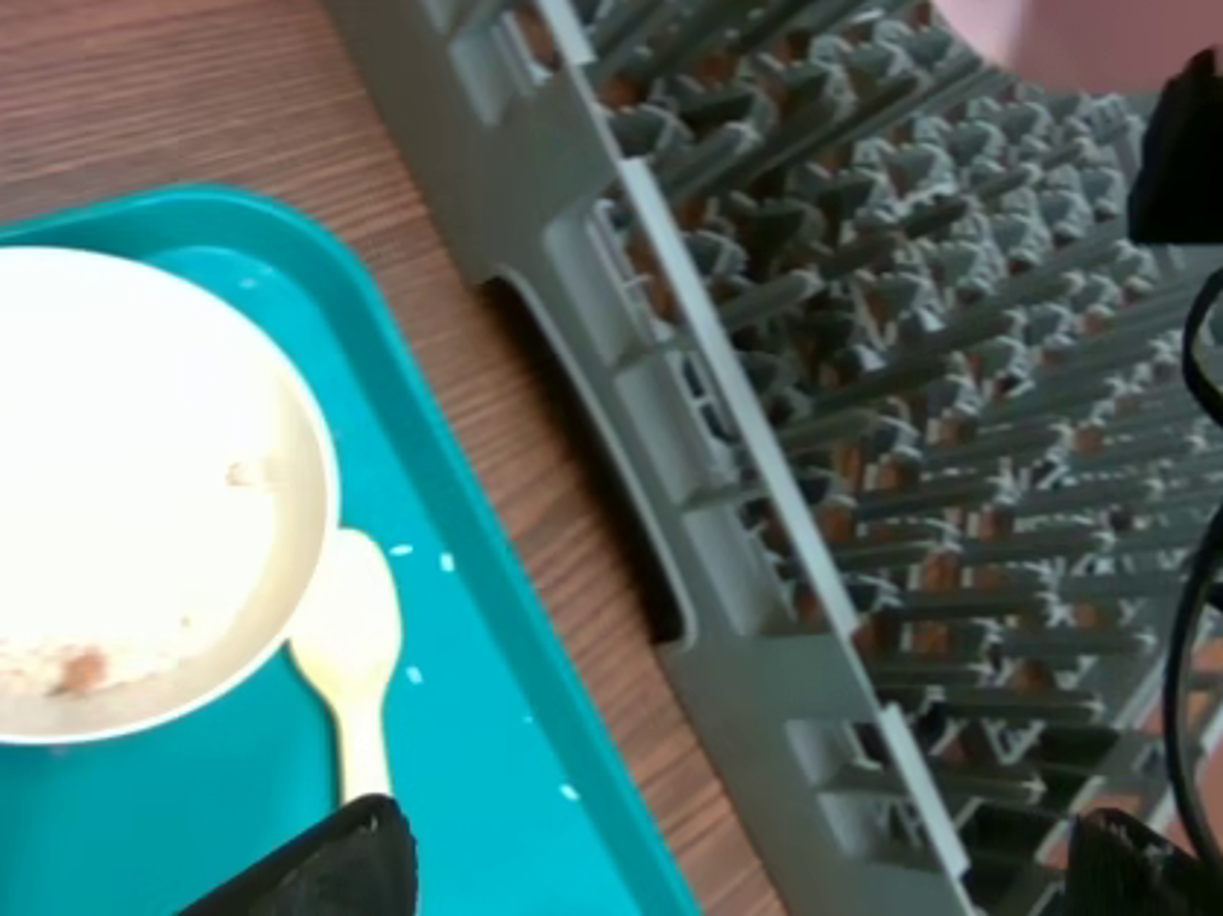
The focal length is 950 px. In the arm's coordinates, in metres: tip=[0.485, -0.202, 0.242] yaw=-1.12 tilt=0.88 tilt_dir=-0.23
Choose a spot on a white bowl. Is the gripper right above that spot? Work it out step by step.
White bowl: at (10, 358)
Spot straight below the gripper: (248, 731)
Offset right in the picture ≈ -0.071 m
Offset up in the picture ≈ 0.097 m
Picture right, in the arm's axes = (cos(yaw), sin(yaw)) = (cos(-1.12), sin(-1.12)) = (0.436, -0.900)
Picture up, in the arm's axes = (-sin(yaw), cos(yaw)) = (0.900, 0.436)
Move = offset right * picture right + offset up * picture up = -0.071 * (0.436, -0.900) + 0.097 * (0.900, 0.436) = (0.056, 0.106) m
Target = tip + move = (0.485, -0.202) + (0.056, 0.106) = (0.541, -0.096) m
Length of the move = sqrt(0.056^2 + 0.106^2) = 0.120 m
Lined up (within 0.02 m)? 0.120 >= 0.02, so no
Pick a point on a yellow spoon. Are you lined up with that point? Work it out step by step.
Yellow spoon: at (346, 627)
Spot straight below the gripper: (248, 731)
Offset right in the picture ≈ 0.023 m
Offset up in the picture ≈ 0.032 m
Picture right, in the arm's axes = (cos(yaw), sin(yaw)) = (cos(-1.12), sin(-1.12)) = (0.436, -0.900)
Picture up, in the arm's axes = (-sin(yaw), cos(yaw)) = (0.900, 0.436)
Move = offset right * picture right + offset up * picture up = 0.023 * (0.436, -0.900) + 0.032 * (0.900, 0.436) = (0.039, -0.007) m
Target = tip + move = (0.485, -0.202) + (0.039, -0.007) = (0.524, -0.209) m
Length of the move = sqrt(0.039^2 + (-0.007)^2) = 0.040 m
Lined up (within 0.02 m)? 0.040 >= 0.02, so no
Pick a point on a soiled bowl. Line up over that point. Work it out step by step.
Soiled bowl: at (74, 463)
Spot straight below the gripper: (248, 731)
Offset right in the picture ≈ -0.053 m
Offset up in the picture ≈ 0.074 m
Picture right, in the arm's axes = (cos(yaw), sin(yaw)) = (cos(-1.12), sin(-1.12)) = (0.436, -0.900)
Picture up, in the arm's axes = (-sin(yaw), cos(yaw)) = (0.900, 0.436)
Move = offset right * picture right + offset up * picture up = -0.053 * (0.436, -0.900) + 0.074 * (0.900, 0.436) = (0.043, 0.080) m
Target = tip + move = (0.485, -0.202) + (0.043, 0.080) = (0.528, -0.122) m
Length of the move = sqrt(0.043^2 + 0.080^2) = 0.091 m
Lined up to begin with (within 0.02 m)? 0.091 >= 0.02, so no
